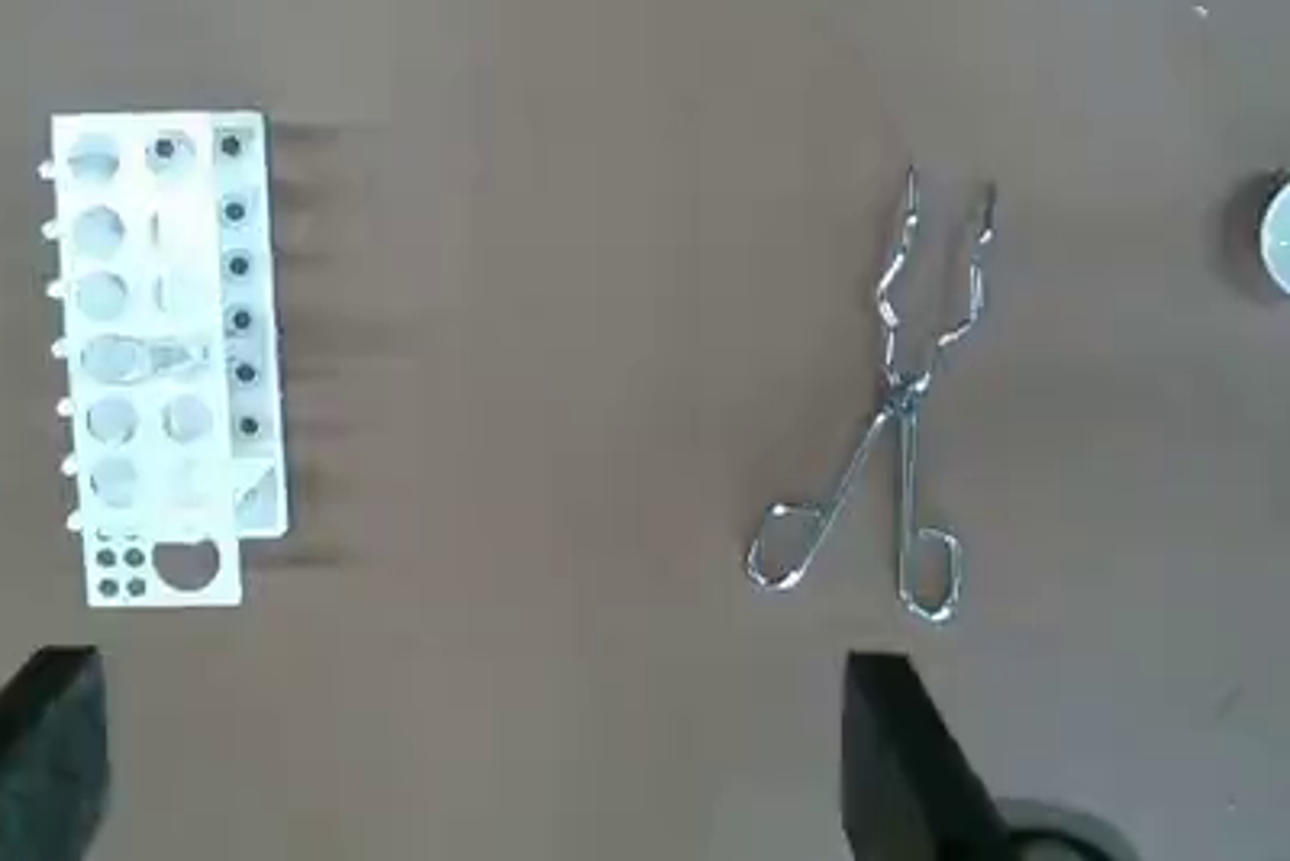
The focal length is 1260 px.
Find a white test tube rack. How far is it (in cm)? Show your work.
Pixel: (162, 359)
Edge pixels: (152, 115), (181, 604)
Size in the image = √((181 − 152)² + (604 − 115)²) = 490 px
True size ≈ 21.9 cm
Distance = focal length × true size / size in the image = 1260 × 21.9 / 490 = 56.3 cm
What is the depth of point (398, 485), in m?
0.653
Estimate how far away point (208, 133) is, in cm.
55.9
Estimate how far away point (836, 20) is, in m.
0.620
